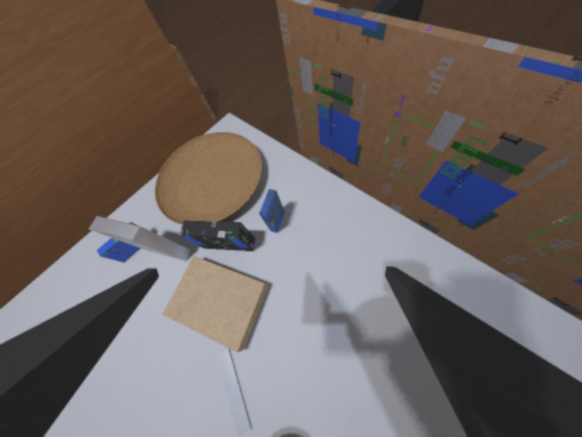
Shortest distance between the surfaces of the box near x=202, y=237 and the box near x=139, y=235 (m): 0.021
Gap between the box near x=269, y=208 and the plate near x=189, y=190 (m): 0.043
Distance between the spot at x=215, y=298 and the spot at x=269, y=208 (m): 0.137
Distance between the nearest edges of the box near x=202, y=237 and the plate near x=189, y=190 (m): 0.008
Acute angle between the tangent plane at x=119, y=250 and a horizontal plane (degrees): 90
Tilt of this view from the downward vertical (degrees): 26
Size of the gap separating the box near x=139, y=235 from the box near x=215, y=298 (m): 0.023
